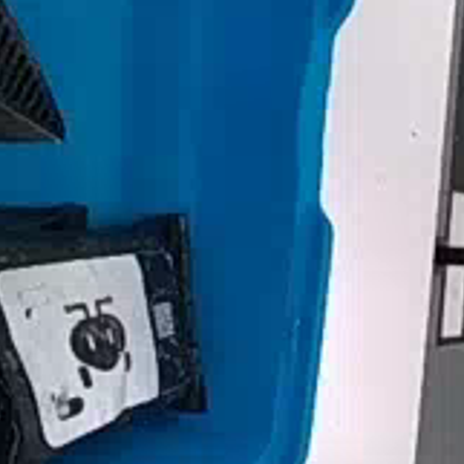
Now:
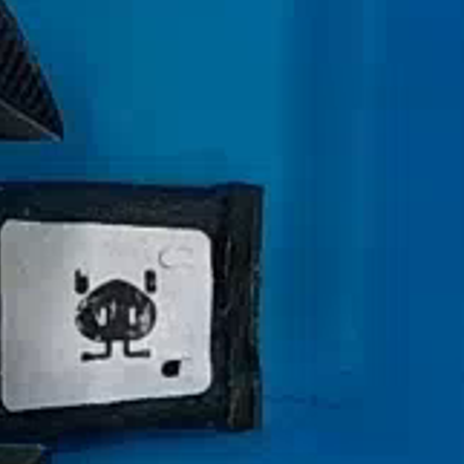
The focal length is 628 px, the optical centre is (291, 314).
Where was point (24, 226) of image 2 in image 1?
out of view
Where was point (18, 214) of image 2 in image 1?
out of view
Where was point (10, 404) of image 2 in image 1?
out of view
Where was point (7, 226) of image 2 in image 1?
out of view
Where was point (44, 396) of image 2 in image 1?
out of view
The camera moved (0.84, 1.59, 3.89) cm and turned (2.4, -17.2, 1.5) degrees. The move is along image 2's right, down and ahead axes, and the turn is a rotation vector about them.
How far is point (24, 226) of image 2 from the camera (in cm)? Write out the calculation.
Match in image 1: out of view, so can't triangulate
Estimated depth: about 18.0 cm
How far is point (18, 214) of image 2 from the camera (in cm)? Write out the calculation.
Match in image 1: out of view, so can't triangulate
Estimated depth: about 18.0 cm
